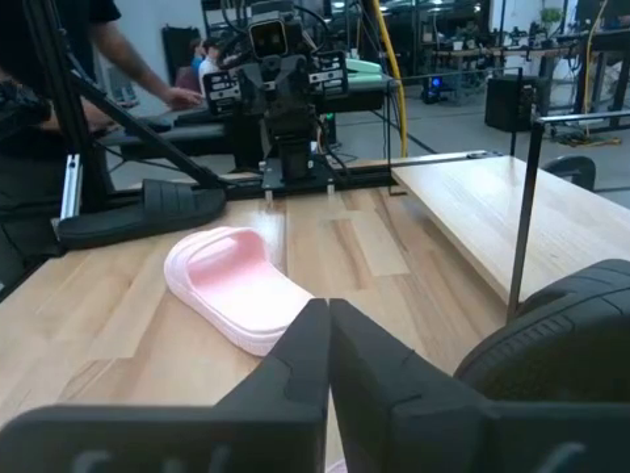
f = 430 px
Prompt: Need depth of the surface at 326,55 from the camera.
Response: 547mm, roughly.

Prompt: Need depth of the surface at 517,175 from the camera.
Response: 613mm, roughly.

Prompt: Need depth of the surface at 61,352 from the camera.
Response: 380mm, roughly.

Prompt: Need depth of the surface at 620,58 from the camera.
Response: 4202mm, roughly.

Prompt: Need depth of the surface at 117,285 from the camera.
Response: 490mm, roughly.

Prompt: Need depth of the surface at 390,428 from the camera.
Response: 63mm, roughly.

